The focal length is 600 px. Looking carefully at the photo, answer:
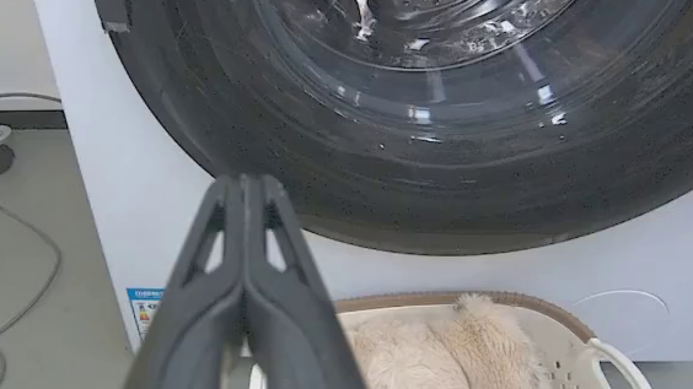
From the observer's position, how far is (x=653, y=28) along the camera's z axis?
0.442 meters

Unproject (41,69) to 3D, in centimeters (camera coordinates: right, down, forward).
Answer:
(-55.4, -22.6, 102.3)

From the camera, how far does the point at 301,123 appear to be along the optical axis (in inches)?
18.11

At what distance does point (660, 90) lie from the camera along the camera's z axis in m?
0.448

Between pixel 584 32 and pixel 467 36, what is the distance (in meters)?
0.084

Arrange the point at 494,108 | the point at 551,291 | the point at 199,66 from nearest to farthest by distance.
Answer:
the point at 199,66, the point at 494,108, the point at 551,291

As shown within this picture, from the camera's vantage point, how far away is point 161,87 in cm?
41.9

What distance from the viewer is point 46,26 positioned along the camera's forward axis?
16.21 inches

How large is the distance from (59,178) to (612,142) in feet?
2.801

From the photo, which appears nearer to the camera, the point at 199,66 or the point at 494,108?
the point at 199,66

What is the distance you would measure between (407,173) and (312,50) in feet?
0.396

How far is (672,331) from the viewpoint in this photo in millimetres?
665

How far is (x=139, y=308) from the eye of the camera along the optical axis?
620 mm

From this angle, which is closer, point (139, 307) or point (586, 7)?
point (586, 7)

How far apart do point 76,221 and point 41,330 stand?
0.211 metres

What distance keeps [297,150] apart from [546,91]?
0.198 metres

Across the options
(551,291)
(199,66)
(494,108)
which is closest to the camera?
(199,66)

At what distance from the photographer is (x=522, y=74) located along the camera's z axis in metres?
0.496

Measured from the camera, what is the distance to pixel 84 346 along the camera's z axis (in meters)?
0.719

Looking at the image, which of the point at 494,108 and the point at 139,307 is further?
the point at 139,307

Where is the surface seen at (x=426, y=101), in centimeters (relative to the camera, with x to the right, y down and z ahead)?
(6.4, -7.7, 50.7)

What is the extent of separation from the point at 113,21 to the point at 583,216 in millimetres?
379

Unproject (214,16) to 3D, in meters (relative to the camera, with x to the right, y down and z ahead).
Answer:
(-0.093, -0.125, 0.410)
